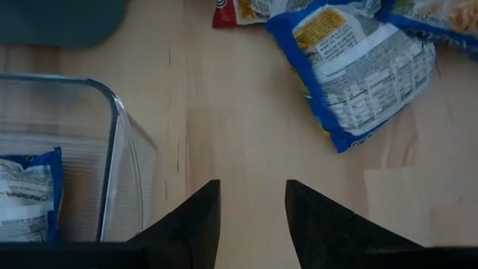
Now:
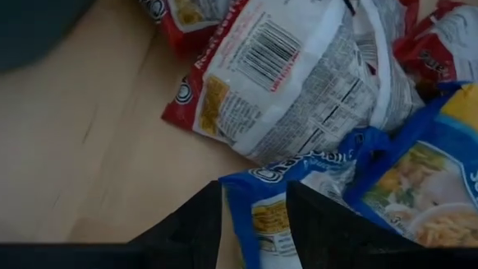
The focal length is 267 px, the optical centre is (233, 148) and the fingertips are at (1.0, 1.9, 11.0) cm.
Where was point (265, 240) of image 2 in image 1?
[312, 54]
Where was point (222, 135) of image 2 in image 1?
[258, 16]
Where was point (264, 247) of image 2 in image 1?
[313, 61]
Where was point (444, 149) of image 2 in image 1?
out of view
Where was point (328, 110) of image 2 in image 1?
out of view
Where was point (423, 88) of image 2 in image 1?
out of view
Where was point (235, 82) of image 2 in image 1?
out of view
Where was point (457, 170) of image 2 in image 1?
out of view
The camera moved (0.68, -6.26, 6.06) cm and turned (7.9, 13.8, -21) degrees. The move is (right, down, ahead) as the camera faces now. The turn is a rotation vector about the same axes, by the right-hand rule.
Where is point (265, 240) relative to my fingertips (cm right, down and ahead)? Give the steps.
In image 1: (312, 54)
Lens distortion: small
Corrected for the turn = (312, 54) rotated by (-7.9, -13.8, 21) degrees = (265, 117)
Parallax in y = 117 − 240 = -123 px
Pixels from centre = 117 − 148 = -31 px
Depth = (focal length × move down − pixels from centre × move ahead) / parallax = (267 × (-6.26) − (-31) × 6.06) / (-123) = (-1671.42 − (-187.86)) / (-123) = -1483.56 / (-123) = 12.1 cm
Right of the camera = (x − centre x) × depth / focal length = (265 − 233) × 12.1 / 267 = 1.5 cm
Down from the camera = (y − centre y) × depth / focal length = (240 − 148) × 12.1 / 267 = 4.2 cm
Offset = (right, down, depth) − fingertips = (1.5, 4.2, 12.1) − (1.0, 1.9, 11.0) = (0.5, 2.3, 1.1) cm
Would the fingertips close on that exact spot? no
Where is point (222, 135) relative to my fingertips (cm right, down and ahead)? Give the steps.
In image 1: (258, 16)
Lens distortion: small
Corrected for the turn = (258, 16) rotated by (-7.9, -13.8, 21) degrees = (232, 65)
Parallax in y = 65 − 135 = -70 px
Pixels from centre = 65 − 148 = -83 px
Depth = (focal length × move down − pixels from centre × move ahead) / parallax = (267 × (-6.26) − (-83) × 6.06) / (-70) = (-1671.42 − (-502.98)) / (-70) = -1168.44 / (-70) = 16.7 cm
Right of the camera = (x − centre x) × depth / focal length = (222 − 233) × 16.7 / 267 = -0.7 cm
Down from the camera = (y − centre y) × depth / focal length = (135 − 148) × 16.7 / 267 = -0.8 cm
Offset = (right, down, depth) − fingertips = (-0.7, -0.8, 16.7) − (1.0, 1.9, 11.0) = (-1.7, -2.7, 5.7) cm
Would the fingertips close on that exact spot? no
